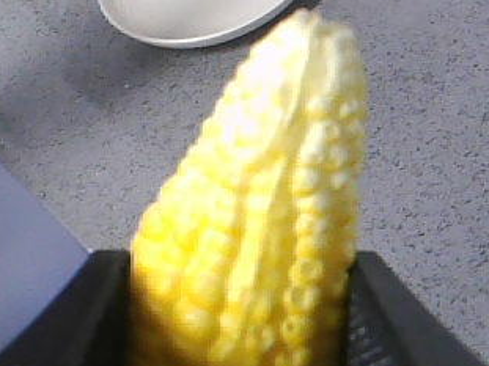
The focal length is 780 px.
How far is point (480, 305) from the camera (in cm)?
42.3
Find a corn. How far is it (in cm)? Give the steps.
Location: (246, 239)
Opposite edges: (133, 258), (347, 271)
Apparent size = √((347 − 133)² + (271 − 258)²) = 214 px
Real size ≈ 3.0 cm
Distance from the camera = focal length × real size ÷ apparent size = 780 × 3.0 ÷ 214 = 10.9 cm
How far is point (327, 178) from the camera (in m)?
0.107
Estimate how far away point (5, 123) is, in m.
0.623
